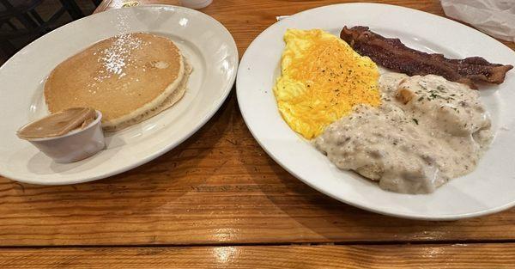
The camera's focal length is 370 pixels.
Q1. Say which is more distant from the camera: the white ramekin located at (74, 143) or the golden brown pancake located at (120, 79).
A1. the golden brown pancake

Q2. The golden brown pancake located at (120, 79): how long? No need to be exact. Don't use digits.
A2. one hundred fifty-three millimetres

